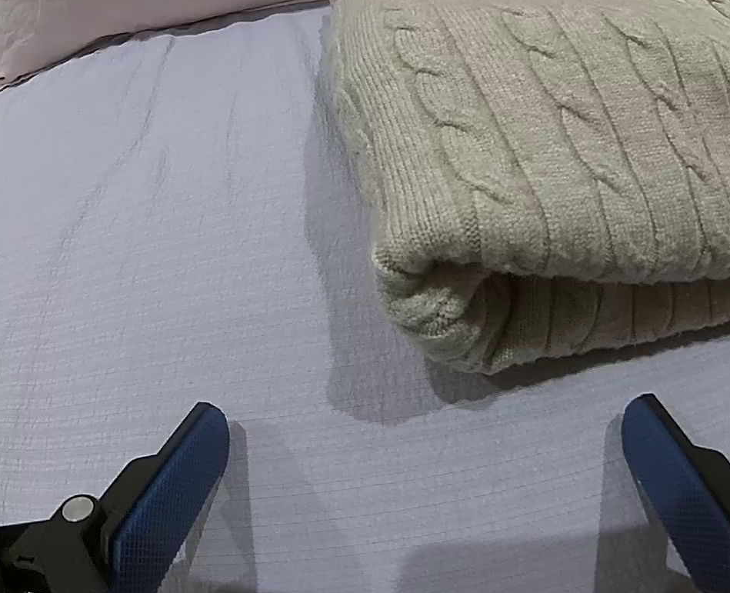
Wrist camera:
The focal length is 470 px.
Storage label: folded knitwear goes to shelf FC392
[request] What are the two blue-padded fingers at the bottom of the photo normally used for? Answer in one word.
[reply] Gripping
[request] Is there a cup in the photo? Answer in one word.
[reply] No
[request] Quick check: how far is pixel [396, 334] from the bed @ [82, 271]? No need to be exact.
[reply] That's roughly 12 centimetres.
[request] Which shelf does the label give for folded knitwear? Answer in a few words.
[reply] Shelf FC392
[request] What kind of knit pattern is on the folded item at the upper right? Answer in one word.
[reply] Cable
